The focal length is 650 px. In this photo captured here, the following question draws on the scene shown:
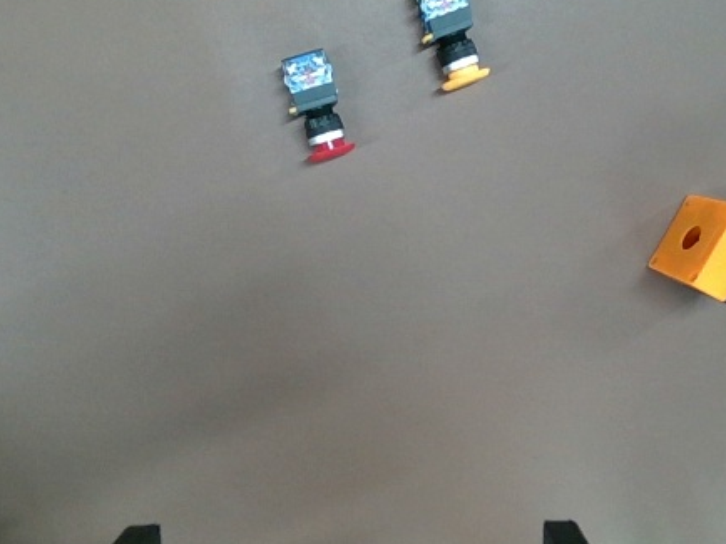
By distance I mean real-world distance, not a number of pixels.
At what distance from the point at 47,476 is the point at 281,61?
40.7 cm

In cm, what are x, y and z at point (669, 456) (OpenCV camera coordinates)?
(30.2, 18.1, 61.2)

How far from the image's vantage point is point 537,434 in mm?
596

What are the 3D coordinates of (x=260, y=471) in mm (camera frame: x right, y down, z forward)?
(-93, 180, 583)

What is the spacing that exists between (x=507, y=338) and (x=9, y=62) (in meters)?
0.453

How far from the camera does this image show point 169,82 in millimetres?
506

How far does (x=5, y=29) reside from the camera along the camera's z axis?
0.490 meters

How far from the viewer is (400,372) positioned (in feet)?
1.877

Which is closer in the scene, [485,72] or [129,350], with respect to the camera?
[485,72]

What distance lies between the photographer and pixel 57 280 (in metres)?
0.533

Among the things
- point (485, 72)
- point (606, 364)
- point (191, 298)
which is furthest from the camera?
point (606, 364)

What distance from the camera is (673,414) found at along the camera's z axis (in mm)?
602

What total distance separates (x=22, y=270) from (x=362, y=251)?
10.74 inches

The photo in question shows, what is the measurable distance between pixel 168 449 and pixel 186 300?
0.453 ft

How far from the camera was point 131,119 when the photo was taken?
0.510m

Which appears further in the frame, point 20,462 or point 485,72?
point 20,462

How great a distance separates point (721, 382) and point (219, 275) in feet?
1.563

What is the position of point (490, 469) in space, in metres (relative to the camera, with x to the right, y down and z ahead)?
(0.121, 0.187, 0.601)

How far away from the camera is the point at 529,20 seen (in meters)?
0.513

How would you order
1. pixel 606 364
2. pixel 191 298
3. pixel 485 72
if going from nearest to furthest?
pixel 485 72, pixel 191 298, pixel 606 364

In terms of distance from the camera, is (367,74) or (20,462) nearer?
(367,74)

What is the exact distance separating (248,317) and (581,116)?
324 millimetres

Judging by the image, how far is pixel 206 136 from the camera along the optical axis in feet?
1.694
